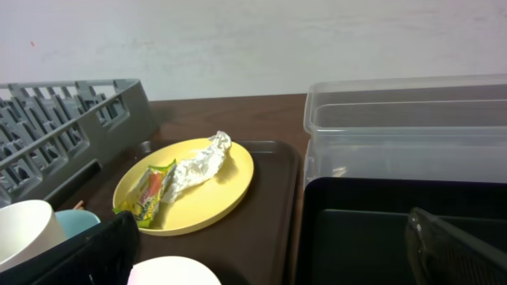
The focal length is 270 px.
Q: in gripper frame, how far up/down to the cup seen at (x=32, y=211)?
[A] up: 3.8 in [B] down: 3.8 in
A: B
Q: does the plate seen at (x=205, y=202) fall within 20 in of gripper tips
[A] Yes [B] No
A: A
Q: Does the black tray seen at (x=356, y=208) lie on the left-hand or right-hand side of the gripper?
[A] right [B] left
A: A
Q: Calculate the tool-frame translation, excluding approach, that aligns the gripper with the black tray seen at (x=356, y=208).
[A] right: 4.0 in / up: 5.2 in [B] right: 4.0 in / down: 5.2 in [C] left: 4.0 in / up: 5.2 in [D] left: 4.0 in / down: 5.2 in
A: B
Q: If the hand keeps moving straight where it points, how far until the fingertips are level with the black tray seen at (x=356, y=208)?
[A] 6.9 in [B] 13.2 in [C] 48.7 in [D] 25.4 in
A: A
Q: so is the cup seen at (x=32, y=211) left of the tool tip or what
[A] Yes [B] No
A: A
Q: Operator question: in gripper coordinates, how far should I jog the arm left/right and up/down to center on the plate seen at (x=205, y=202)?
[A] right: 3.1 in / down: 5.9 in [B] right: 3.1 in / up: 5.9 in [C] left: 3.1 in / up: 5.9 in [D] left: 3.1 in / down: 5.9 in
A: D
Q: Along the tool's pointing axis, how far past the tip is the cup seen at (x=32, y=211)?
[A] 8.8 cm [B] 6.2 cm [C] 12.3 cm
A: C
